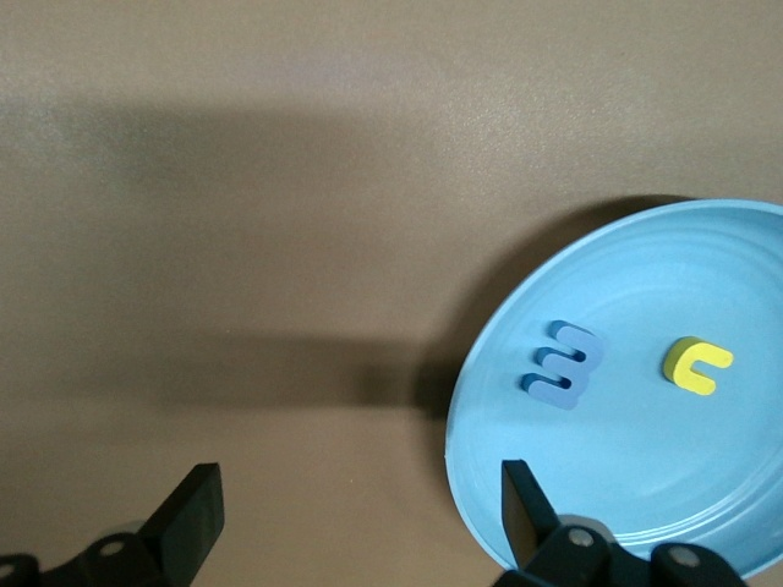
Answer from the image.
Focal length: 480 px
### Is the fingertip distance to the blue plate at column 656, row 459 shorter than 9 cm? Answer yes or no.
No.

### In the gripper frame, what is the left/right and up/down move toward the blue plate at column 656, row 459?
Right: 14.0 cm / down: 2.8 cm.

